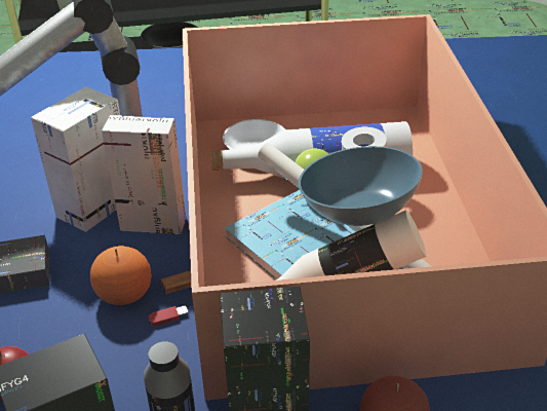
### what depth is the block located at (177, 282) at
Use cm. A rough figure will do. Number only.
102

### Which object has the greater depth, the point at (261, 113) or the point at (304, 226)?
point at (261, 113)

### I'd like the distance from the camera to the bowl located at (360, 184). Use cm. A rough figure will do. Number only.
99

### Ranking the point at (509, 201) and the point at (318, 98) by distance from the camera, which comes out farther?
point at (318, 98)

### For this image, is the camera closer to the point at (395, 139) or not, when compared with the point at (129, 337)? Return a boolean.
False

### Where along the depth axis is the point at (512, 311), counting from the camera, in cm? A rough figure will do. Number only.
85

